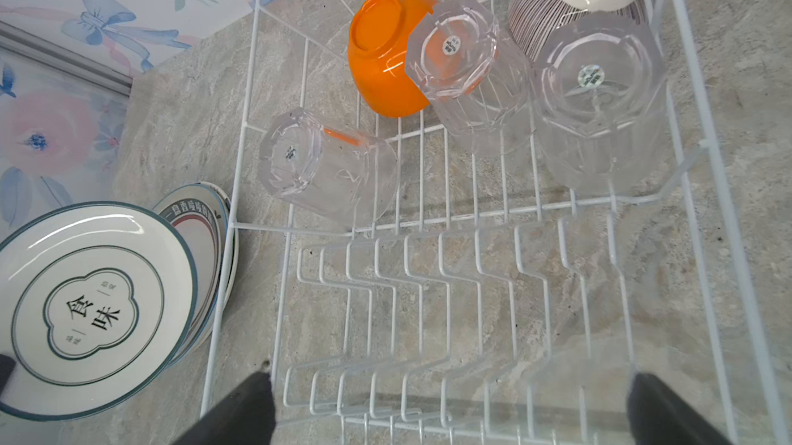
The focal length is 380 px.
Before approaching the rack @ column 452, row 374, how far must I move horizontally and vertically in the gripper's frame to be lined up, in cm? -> right 0.4 cm / down 17.7 cm
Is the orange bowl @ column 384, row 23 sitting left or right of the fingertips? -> left
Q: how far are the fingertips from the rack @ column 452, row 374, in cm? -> 22.7 cm
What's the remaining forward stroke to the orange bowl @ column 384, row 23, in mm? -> 288 mm
